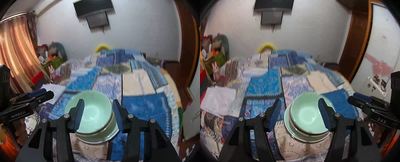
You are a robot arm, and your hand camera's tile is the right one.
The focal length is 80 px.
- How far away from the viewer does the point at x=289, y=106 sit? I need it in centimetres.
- 29.6 cm
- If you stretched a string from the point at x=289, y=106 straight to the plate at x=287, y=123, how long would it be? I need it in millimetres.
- 78 mm
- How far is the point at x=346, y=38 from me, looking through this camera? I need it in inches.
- 69.7 in
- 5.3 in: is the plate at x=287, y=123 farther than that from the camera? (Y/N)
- Y
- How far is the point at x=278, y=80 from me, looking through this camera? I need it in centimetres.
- 46.9 cm
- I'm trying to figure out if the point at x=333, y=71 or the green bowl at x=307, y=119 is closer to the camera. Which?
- the green bowl at x=307, y=119
